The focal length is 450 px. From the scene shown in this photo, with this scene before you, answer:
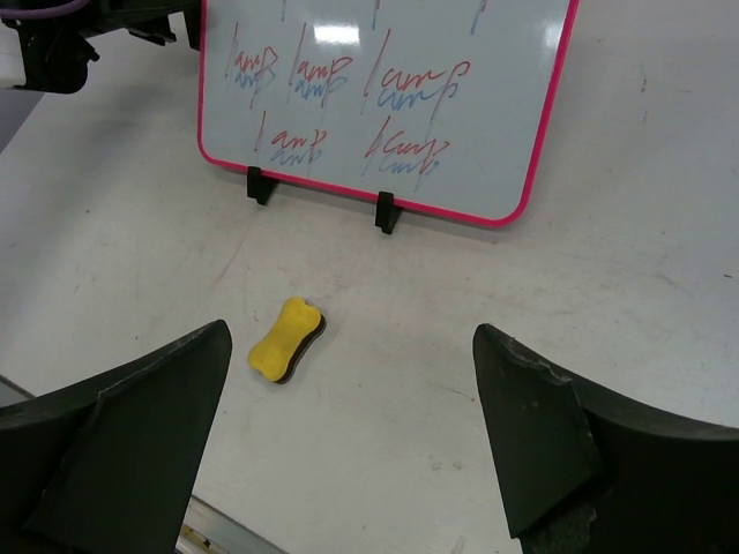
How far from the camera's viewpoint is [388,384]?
0.36 metres

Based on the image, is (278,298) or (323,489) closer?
(323,489)

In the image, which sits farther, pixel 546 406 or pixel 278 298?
pixel 278 298

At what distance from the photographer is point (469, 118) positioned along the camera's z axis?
13.75 inches

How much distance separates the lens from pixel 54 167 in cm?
61.8

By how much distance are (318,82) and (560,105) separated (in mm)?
223

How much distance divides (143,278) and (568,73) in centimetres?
47.9

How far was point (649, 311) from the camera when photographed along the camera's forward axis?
1.070 ft

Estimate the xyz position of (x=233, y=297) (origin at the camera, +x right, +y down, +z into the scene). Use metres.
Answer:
(-0.133, 0.013, 0.442)

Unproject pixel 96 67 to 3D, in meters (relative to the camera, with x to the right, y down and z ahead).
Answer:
(-0.421, -0.334, 0.689)

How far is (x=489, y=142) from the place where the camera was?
0.35 meters

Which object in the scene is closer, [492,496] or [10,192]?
[492,496]

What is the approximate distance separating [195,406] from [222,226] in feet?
1.27

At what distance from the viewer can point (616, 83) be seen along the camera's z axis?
0.41 metres

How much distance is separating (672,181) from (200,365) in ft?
1.26

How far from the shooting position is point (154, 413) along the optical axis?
99 mm

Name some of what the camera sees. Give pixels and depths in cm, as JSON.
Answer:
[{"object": "eraser", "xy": [285, 339], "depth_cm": 38.4}]

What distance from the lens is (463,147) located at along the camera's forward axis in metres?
0.36
